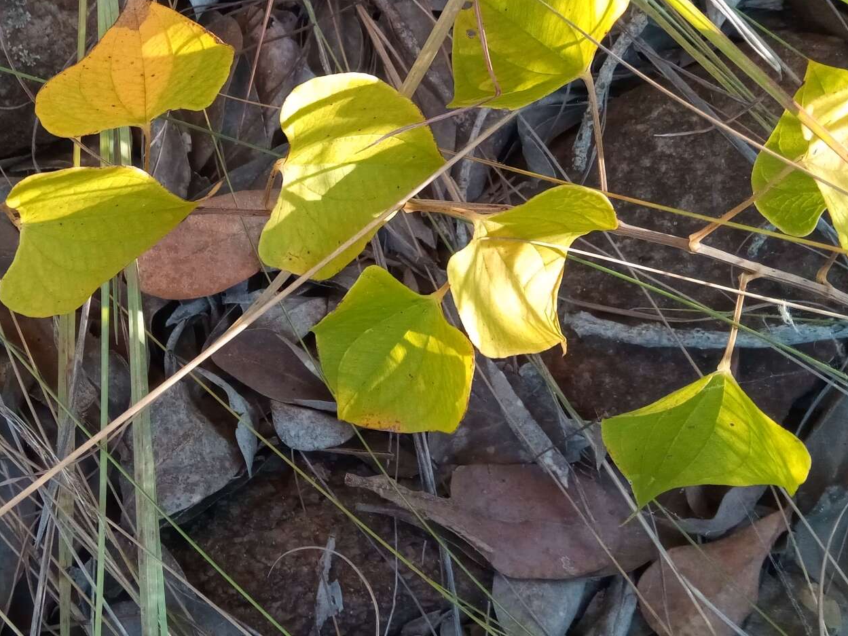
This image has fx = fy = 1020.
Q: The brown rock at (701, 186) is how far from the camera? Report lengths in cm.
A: 33.3 cm
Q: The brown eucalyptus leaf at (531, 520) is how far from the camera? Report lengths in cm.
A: 32.5 cm
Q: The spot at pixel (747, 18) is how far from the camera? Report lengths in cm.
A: 33.9 cm
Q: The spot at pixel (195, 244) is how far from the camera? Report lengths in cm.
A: 31.1 cm
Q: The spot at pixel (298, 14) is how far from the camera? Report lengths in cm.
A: 34.7 cm
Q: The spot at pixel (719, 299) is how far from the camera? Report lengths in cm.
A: 32.5 cm
